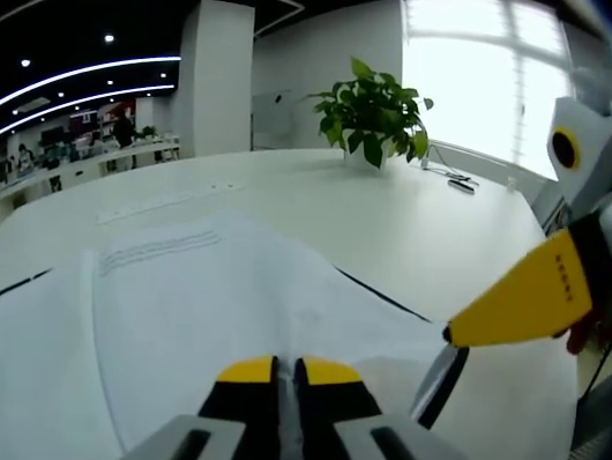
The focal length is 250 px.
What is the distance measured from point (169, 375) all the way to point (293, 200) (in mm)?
331

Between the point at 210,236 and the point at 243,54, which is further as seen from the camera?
the point at 243,54

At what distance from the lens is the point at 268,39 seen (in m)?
3.009

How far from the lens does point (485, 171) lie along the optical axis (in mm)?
1638

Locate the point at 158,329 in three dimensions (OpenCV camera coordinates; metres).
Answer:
(-0.091, 0.061, 0.121)

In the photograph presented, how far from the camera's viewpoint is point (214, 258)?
0.206m

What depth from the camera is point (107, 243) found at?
0.752ft

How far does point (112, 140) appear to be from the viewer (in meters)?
2.202

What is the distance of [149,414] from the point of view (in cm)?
7.0

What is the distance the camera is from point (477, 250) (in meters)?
0.280

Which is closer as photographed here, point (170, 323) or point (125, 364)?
point (125, 364)

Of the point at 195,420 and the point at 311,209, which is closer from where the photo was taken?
the point at 195,420

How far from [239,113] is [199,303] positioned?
2961mm

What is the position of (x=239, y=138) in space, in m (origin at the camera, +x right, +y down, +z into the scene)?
(-0.793, -1.137, 2.754)

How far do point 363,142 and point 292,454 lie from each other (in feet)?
2.359

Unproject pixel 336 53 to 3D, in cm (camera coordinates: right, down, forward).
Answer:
(40.5, -212.5, 234.9)

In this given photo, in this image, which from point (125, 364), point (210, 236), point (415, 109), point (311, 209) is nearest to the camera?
point (125, 364)

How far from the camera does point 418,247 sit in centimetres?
27.1

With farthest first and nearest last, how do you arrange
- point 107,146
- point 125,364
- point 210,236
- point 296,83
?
point 296,83
point 107,146
point 210,236
point 125,364

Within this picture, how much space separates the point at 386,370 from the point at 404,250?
17.9 centimetres

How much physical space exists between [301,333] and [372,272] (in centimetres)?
10.8

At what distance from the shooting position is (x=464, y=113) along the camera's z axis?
165.2 cm

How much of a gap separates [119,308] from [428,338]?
0.212 meters
